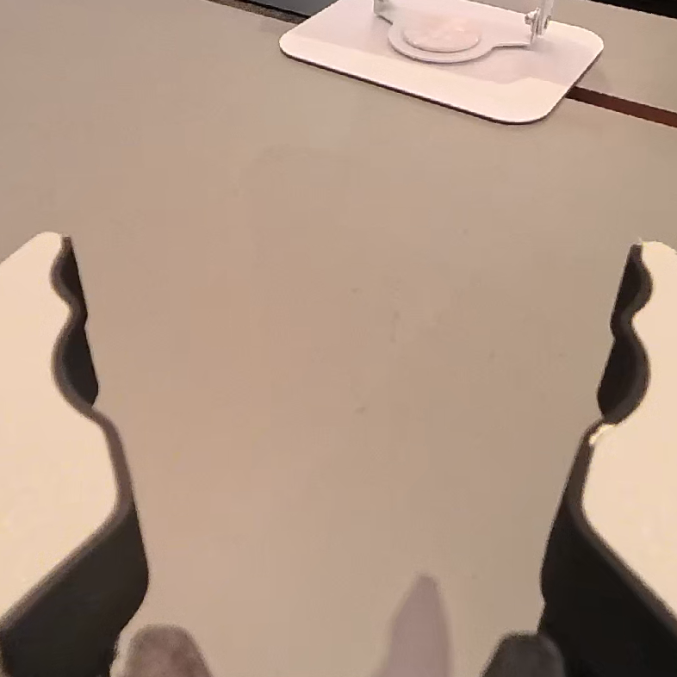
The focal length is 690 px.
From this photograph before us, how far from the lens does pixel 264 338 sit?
0.339 m

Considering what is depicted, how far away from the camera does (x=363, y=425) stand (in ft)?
1.004

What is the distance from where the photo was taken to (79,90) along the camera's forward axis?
1.641ft

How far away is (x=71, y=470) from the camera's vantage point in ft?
0.254

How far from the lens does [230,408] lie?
1.025 ft

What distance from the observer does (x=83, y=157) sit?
1.451 feet

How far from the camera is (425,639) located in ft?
0.814

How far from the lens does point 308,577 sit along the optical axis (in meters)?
0.263

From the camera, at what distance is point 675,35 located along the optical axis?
54.8 centimetres
